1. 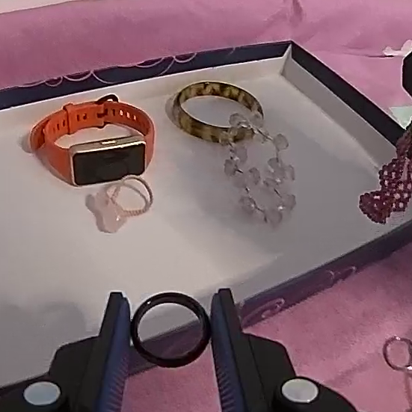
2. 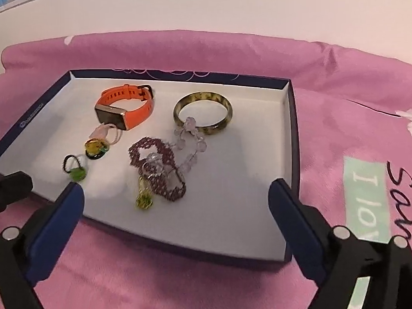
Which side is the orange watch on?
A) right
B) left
B
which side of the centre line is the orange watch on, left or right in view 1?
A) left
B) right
A
